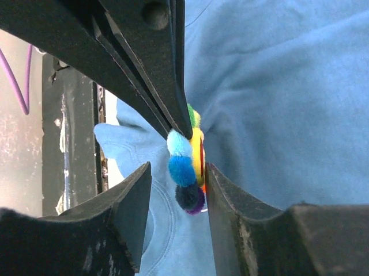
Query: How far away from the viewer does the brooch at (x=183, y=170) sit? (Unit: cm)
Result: 11.8 cm.
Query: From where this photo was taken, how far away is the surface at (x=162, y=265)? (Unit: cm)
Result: 22.4 cm.
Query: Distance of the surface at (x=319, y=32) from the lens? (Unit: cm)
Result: 17.6 cm.
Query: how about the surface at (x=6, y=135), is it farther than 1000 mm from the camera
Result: No.
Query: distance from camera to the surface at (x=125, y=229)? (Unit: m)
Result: 0.083 m.
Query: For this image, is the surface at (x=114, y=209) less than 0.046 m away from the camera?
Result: No.
